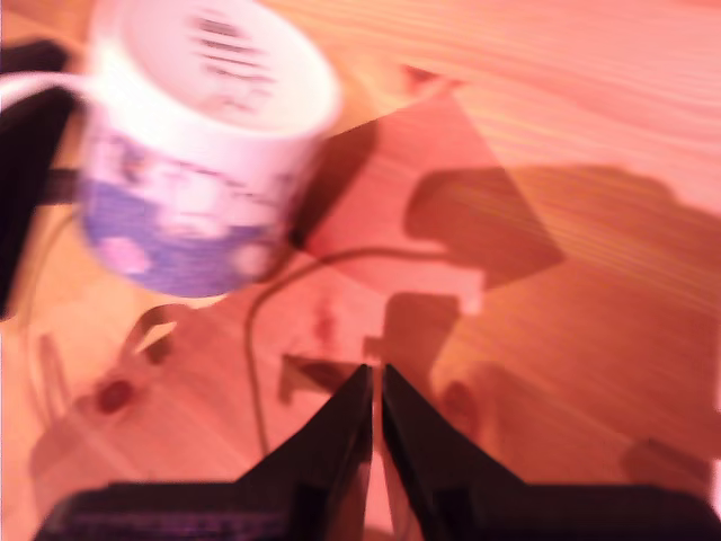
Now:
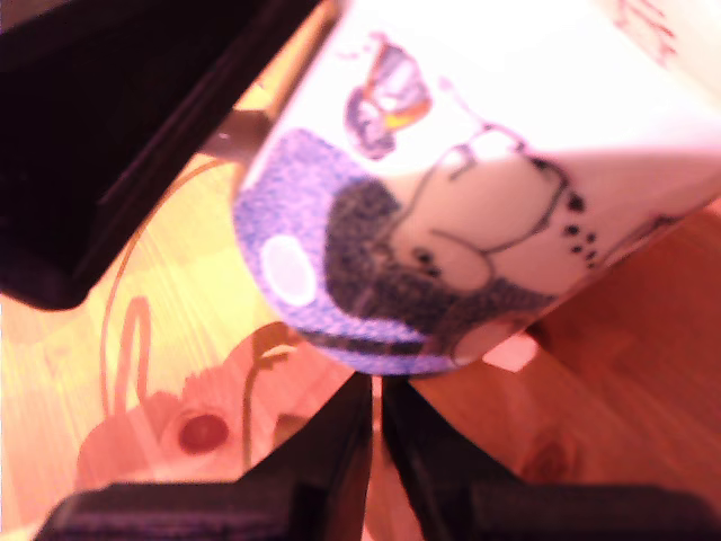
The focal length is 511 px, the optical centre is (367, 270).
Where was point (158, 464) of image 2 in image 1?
[91, 434]
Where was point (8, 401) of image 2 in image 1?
out of view
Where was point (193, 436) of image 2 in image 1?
[107, 401]
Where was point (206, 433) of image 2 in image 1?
[118, 394]
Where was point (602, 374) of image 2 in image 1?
[338, 258]
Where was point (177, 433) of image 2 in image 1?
[95, 404]
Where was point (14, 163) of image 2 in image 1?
out of view
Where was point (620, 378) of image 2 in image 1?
[347, 256]
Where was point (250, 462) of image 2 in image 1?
[151, 400]
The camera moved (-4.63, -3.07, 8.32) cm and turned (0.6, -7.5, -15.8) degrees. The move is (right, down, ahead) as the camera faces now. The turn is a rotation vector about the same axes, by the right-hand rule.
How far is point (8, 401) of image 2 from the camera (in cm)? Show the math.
Same point in image 1: out of view, so can't triangulate
Depth ≈ 29.3 cm
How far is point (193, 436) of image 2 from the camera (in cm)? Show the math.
Same point in image 1: (107, 401)
Lens distortion: small
Corrected for the turn = (107, 401) rotated by (-0.6, 7.5, 15.8) degrees = (161, 336)
Disparity in y = 336 − 436 = -100 px
Pixels from centre = 336 − 270 = 66 px
Depth = (focal length × move down − pixels from centre × move ahead) ÷ disparity = (511 × (-3.07) − 66 × 8.32) ÷ (-100) = (-1568.77 − 549.12) ÷ (-100) = -2117.89 ÷ (-100) = 21.2 cm
